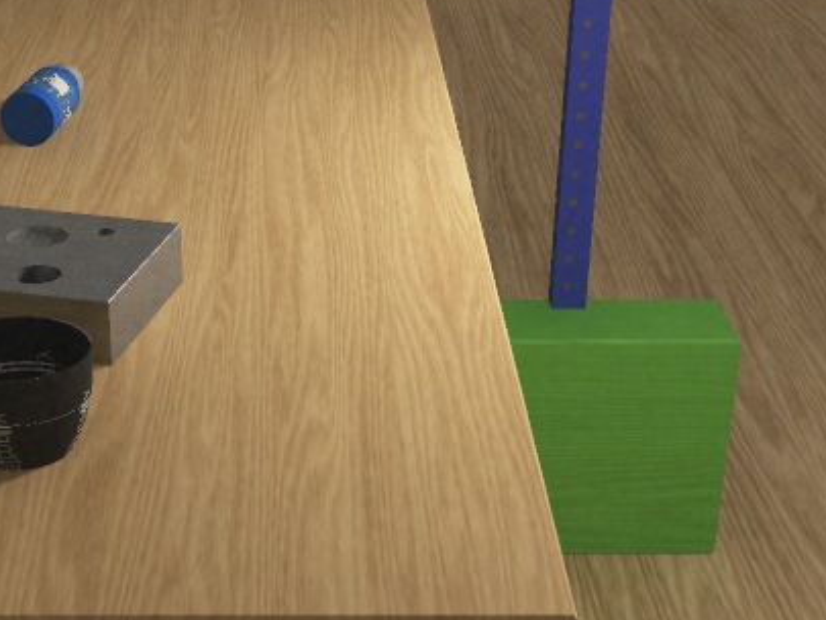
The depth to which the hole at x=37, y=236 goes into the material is 0.4 cm.
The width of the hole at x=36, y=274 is 2.8 cm.
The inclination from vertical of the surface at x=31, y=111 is 0 deg.
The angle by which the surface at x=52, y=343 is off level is 86 deg.
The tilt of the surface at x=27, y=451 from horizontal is 69 deg.
